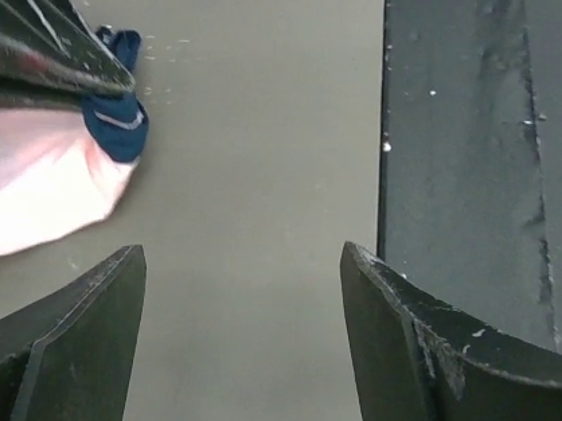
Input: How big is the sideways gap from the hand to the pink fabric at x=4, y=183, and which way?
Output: Left: 10.3 centimetres.
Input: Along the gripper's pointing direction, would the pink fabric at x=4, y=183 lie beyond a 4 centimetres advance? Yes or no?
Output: Yes.
